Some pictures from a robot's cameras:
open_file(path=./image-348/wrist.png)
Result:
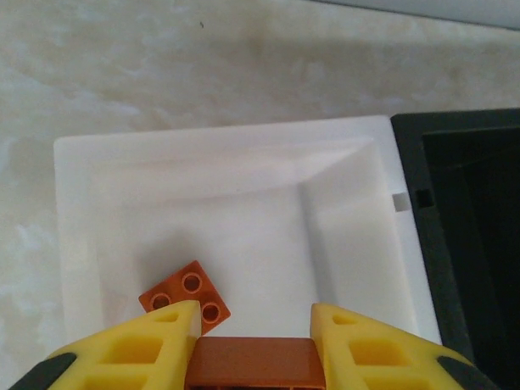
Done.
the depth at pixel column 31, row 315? 15.6 centimeters
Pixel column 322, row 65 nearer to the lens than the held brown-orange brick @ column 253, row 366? nope
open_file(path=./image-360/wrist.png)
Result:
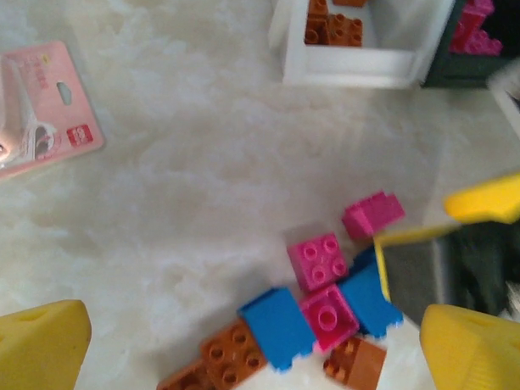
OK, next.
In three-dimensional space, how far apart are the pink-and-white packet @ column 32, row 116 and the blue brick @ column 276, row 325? 21.9 centimeters
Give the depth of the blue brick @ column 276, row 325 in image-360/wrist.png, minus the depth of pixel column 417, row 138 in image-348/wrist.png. 6.6 centimeters
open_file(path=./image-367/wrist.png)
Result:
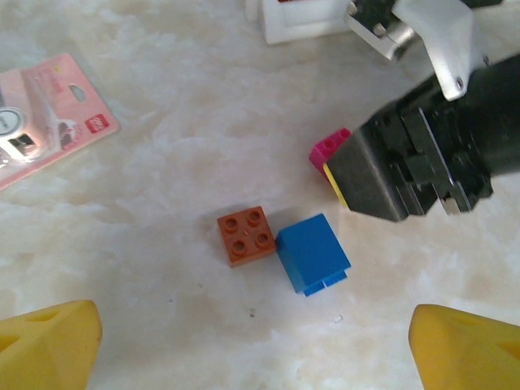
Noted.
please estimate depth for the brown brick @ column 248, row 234 21.8 centimeters
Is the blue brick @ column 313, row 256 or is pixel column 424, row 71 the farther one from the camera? pixel column 424, row 71
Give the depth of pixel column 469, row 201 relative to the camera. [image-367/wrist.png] 16.1 centimeters
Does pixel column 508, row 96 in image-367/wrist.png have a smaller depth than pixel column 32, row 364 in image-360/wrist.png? nope
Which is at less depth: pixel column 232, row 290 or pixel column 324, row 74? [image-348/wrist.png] pixel column 232, row 290
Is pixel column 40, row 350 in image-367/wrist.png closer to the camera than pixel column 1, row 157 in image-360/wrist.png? yep
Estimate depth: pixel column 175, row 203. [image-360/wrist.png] 23.9 centimeters
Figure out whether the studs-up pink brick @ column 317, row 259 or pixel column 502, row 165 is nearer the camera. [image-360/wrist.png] the studs-up pink brick @ column 317, row 259
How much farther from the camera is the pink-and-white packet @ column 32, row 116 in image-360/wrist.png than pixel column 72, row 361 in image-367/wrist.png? 15.1 centimeters
